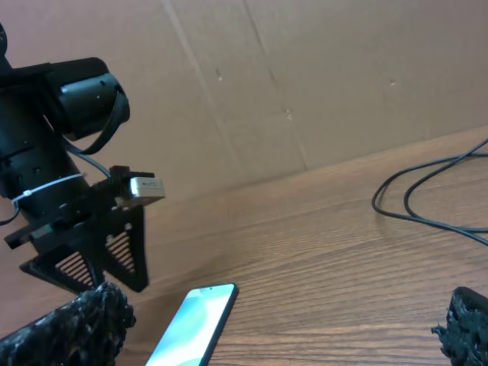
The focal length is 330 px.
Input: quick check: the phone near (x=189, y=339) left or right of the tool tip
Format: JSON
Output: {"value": "left"}
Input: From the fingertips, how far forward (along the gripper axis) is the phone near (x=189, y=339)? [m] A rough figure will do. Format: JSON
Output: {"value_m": 0.18}
